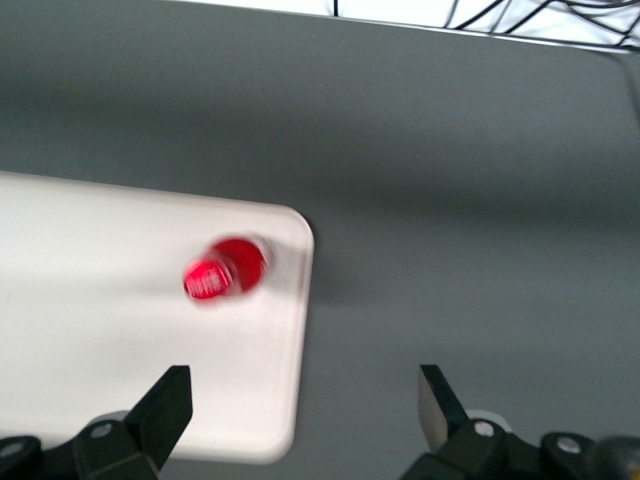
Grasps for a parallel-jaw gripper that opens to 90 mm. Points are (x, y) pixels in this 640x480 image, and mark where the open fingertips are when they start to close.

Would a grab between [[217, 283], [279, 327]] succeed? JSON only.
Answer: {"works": false, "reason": "finger_hits_object"}

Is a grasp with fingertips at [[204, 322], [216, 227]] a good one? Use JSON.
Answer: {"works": true}

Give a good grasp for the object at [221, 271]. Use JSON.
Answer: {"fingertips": [[187, 254], [253, 294]]}

